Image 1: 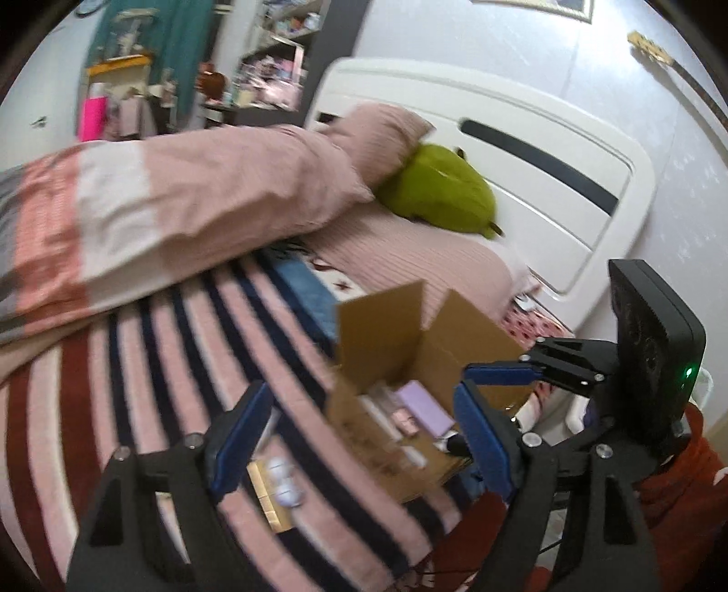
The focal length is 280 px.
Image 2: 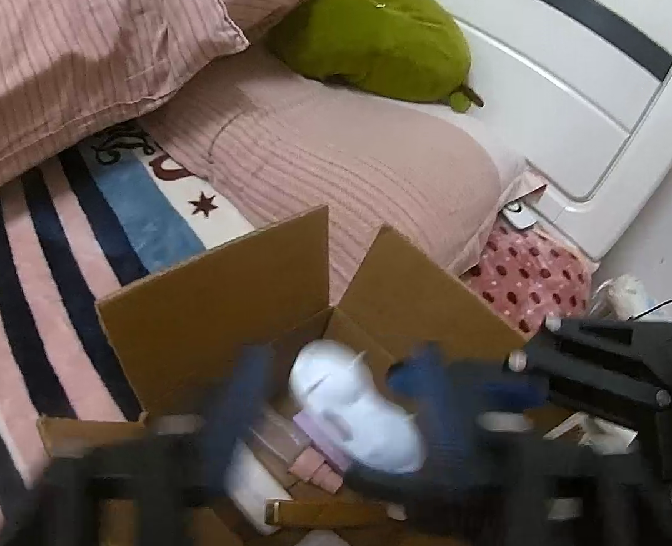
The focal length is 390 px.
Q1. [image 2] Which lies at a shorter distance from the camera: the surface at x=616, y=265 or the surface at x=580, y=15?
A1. The closer one is the surface at x=580, y=15.

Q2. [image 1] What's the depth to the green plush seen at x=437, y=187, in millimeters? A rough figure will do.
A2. 636 millimetres or so.

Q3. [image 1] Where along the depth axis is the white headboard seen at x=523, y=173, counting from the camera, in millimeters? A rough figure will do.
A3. Somewhere near 620 millimetres.

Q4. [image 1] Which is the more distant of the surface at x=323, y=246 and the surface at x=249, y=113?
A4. Probably the surface at x=249, y=113.

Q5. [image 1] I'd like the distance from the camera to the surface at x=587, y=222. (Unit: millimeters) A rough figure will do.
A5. It's roughly 523 millimetres from the lens.

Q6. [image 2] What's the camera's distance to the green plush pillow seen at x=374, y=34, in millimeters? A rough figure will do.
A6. Maybe 477 millimetres.

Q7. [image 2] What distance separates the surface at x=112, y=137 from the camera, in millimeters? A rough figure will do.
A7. The depth is 453 millimetres.

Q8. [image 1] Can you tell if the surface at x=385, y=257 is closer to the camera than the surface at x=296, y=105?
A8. yes

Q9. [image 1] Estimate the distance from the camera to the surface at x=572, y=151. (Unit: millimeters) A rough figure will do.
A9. 495 millimetres or so.

